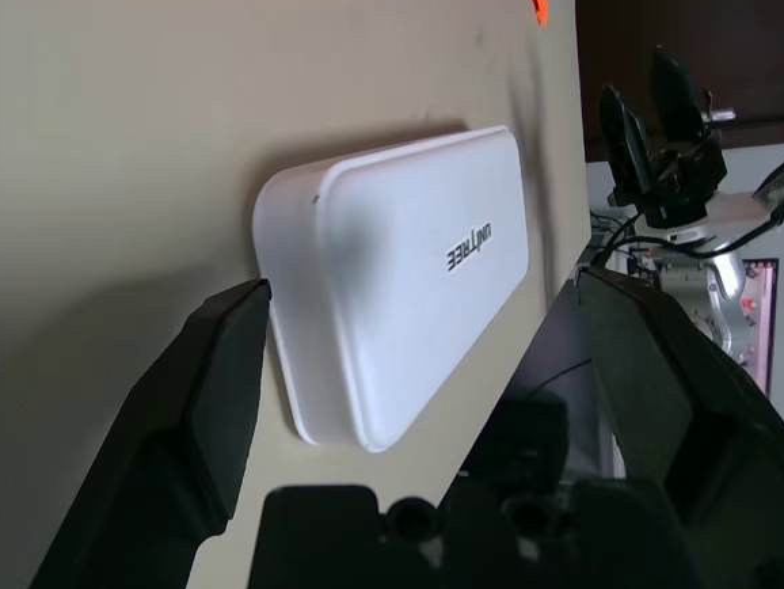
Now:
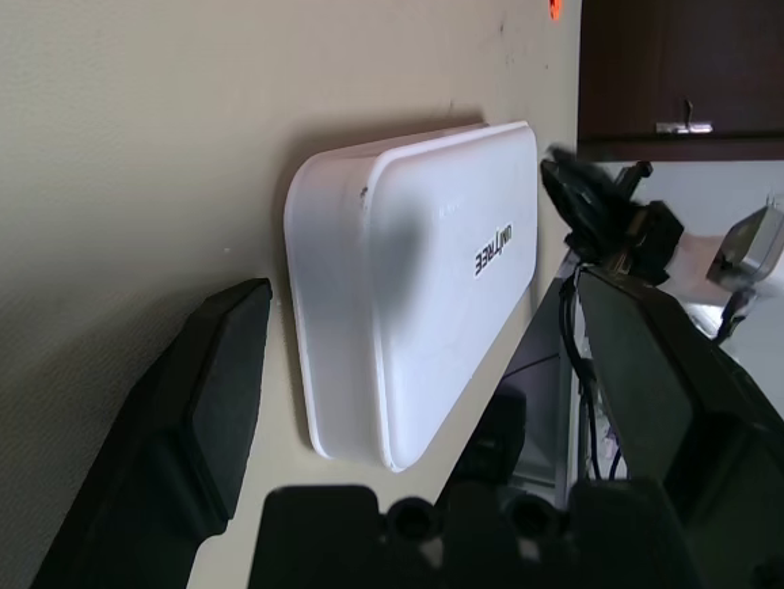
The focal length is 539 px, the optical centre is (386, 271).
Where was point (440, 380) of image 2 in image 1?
[415, 382]
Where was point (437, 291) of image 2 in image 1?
[402, 300]
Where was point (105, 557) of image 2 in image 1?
on the gripper
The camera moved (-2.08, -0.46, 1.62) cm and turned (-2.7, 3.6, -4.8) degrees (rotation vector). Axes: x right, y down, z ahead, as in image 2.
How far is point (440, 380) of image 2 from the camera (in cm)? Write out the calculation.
In image 1: (415, 382)
Lens distortion: small
With the camera's turn undone = (415, 382) rotated by (2.7, -3.6, 4.8) degrees = (373, 356)
Disparity in x = 373 - 440 = -67 px
Pixels from centre = 373 - 386 = -13 px
Depth = (focal length * move right - pixels from centre * move ahead) / disparity = (539 * (-2.08) - (-13) * 1.62) / (-67) = (-1121.12 - (-21.06)) / (-67) = -1100.06 / (-67) = 16.4 cm
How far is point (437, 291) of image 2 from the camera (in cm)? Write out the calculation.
In image 1: (402, 300)
Lens distortion: small
With the camera's turn undone = (402, 300) rotated by (2.7, -3.6, 4.8) degrees = (367, 274)
Disparity in x = 367 - 437 = -70 px
Pixels from centre = 367 - 386 = -19 px
Depth = (focal length * move right - pixels from centre * move ahead) / disparity = (539 * (-2.08) - (-19) * 1.62) / (-70) = (-1121.12 - (-30.78)) / (-70) = -1090.34 / (-70) = 15.6 cm
